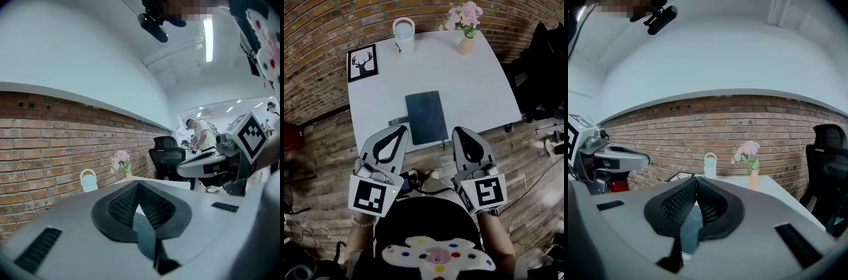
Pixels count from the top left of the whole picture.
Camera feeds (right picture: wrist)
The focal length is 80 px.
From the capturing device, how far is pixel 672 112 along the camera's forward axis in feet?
2.434

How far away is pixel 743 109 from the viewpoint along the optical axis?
0.658 meters

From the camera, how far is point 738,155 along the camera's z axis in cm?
46.4

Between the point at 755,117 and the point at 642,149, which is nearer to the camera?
the point at 755,117

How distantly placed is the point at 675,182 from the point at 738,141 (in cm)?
64.8

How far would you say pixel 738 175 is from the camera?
2.188 ft

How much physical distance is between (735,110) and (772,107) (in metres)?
0.356

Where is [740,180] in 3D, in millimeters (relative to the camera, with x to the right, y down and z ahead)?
(248, 310, 584)

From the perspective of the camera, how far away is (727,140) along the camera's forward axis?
67.9 cm

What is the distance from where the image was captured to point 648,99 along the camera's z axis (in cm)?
62.0

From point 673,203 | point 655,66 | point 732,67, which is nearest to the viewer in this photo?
point 673,203

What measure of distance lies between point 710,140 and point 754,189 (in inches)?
18.78

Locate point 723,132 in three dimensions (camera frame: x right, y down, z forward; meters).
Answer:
(0.135, -0.061, 0.682)

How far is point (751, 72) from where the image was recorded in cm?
50.8

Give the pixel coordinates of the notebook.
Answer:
(689, 224)

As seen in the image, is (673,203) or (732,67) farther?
(732,67)

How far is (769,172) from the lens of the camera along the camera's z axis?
630 millimetres

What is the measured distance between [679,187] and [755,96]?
846mm
